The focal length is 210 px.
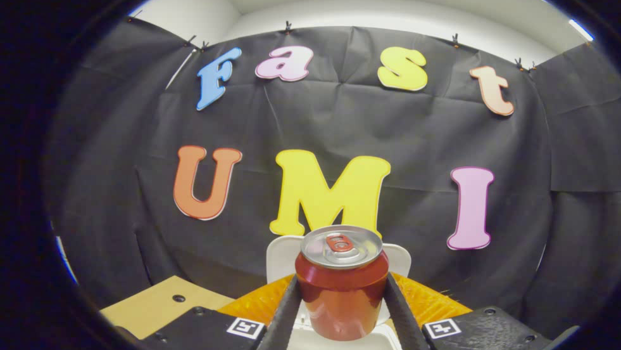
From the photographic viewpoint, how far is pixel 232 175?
66.5cm

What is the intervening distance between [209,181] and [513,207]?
3.615 feet

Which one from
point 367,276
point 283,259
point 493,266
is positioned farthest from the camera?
point 493,266

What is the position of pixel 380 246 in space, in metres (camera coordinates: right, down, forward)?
(0.041, 0.049, 0.111)

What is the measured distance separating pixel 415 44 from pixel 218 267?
1.26 meters

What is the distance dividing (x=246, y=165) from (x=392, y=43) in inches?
30.61

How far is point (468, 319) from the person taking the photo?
1.65 inches

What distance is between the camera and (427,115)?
0.56 m

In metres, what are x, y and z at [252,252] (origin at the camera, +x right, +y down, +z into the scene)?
(-0.204, 0.283, 0.612)

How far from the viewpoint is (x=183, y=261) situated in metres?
0.66

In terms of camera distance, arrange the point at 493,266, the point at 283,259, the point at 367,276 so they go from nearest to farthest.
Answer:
the point at 367,276
the point at 283,259
the point at 493,266

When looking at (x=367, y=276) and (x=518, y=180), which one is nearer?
(x=367, y=276)

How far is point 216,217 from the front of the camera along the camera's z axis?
2.126ft

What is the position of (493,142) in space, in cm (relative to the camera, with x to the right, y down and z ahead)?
(60.8, -14.3, 46.7)

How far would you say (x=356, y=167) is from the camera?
58.7 cm

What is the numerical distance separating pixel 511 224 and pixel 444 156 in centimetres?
39.7

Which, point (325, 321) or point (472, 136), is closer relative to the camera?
point (325, 321)

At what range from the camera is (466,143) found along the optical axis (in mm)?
509

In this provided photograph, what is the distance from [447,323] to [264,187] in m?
0.63

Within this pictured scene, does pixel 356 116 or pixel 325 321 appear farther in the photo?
pixel 356 116

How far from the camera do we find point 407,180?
551 mm

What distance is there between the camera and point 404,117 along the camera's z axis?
580mm

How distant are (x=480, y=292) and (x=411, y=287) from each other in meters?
0.76
